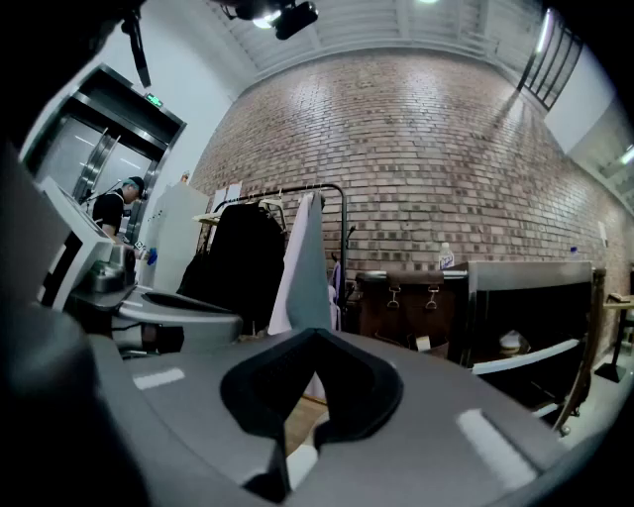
Pixel <407, 174> — depth?
83.0 cm

Out of pixel <418, 180> and pixel <335, 326>, which is closer in?
Pixel <335, 326>

How far from the camera would you say pixel <407, 215> is?
79.2 cm

Range to pixel <272, 170>?
121.4 cm

